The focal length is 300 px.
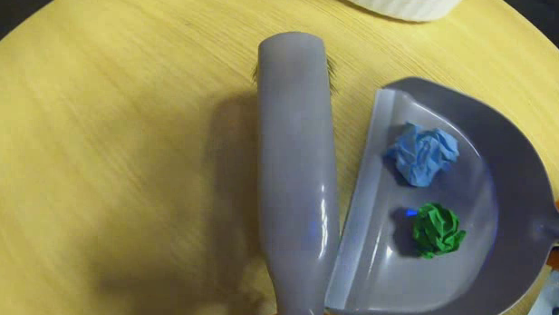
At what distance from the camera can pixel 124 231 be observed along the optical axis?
0.198m

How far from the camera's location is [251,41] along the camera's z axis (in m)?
0.259

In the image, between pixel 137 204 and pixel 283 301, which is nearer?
pixel 283 301

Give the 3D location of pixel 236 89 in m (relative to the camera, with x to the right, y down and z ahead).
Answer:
(-0.037, -0.067, 0.240)

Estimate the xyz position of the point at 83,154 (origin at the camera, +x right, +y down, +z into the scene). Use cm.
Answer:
(-17.8, -0.8, 21.7)

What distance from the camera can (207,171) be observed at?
0.216m

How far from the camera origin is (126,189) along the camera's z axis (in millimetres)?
210

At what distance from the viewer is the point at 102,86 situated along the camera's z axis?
234 mm

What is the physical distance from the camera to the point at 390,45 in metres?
0.269

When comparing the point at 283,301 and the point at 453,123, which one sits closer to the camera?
the point at 283,301

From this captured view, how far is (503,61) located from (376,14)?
0.194 meters

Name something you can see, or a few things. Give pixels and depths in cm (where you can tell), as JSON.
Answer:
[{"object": "blue paper ball", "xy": [423, 153]}, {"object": "grey dustpan", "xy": [500, 221]}, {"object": "grey broom", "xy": [293, 167], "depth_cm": 10.9}, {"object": "wooden desktop", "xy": [83, 158], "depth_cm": 21.6}, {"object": "green paper ball", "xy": [438, 229]}]

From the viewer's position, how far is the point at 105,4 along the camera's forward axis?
0.887 ft

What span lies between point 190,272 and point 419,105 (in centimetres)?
25.2

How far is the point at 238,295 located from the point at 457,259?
0.608 feet

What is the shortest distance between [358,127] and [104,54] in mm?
269

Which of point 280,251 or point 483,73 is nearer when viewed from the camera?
point 280,251

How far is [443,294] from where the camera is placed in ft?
0.611
